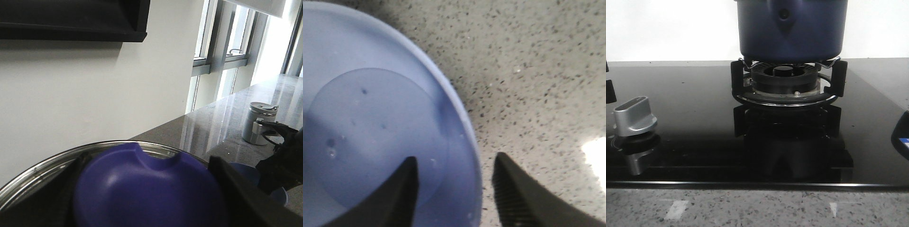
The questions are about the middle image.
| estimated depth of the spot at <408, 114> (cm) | 16.1 |
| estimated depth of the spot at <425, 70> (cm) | 14.3 |
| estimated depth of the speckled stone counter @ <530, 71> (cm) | 15.7 |
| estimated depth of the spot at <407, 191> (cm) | 9.0 |
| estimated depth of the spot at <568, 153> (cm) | 15.7 |
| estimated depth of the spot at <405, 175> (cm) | 9.2 |
